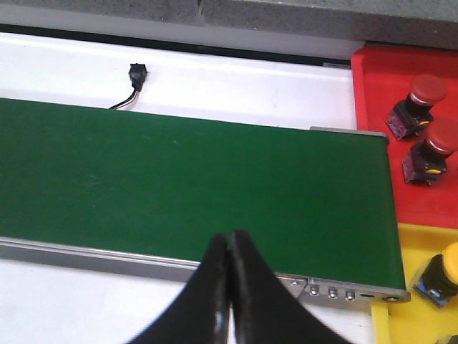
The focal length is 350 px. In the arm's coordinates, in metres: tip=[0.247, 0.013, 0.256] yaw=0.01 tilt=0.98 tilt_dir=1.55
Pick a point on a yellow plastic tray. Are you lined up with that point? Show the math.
Yellow plastic tray: at (416, 322)
Where the gripper would land, going straight down: below the picture
Error right in the picture: about 0.174 m
Error up in the picture: about 0.028 m
Picture right, in the arm's axes = (cos(yaw), sin(yaw)) = (cos(0.01), sin(0.01)) = (1.000, 0.010)
Picture up, in the arm's axes = (-sin(yaw), cos(yaw)) = (-0.010, 1.000)
Move = error right * picture right + error up * picture up = 0.174 * (1.000, 0.010) + 0.028 * (-0.010, 1.000) = (0.174, 0.030) m
New position = tip + move = (0.247, 0.013) + (0.174, 0.030) = (0.421, 0.043) m
Length of the move = sqrt(0.174^2 + 0.030^2) = 0.177 m
Lined up (within 0.02 m)? 0.177 >= 0.02, so no
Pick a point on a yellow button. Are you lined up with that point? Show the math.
Yellow button: at (451, 252)
Where the gripper would land, going straight down: below the picture
Error right in the picture: about 0.182 m
Error up in the picture: about 0.065 m
Picture right, in the arm's axes = (cos(yaw), sin(yaw)) = (cos(0.01), sin(0.01)) = (1.000, 0.010)
Picture up, in the arm's axes = (-sin(yaw), cos(yaw)) = (-0.010, 1.000)
Move = error right * picture right + error up * picture up = 0.182 * (1.000, 0.010) + 0.065 * (-0.010, 1.000) = (0.181, 0.067) m
New position = tip + move = (0.247, 0.013) + (0.181, 0.067) = (0.428, 0.080) m
Length of the move = sqrt(0.181^2 + 0.067^2) = 0.193 m
Lined up (within 0.02 m)? 0.193 >= 0.02, so no
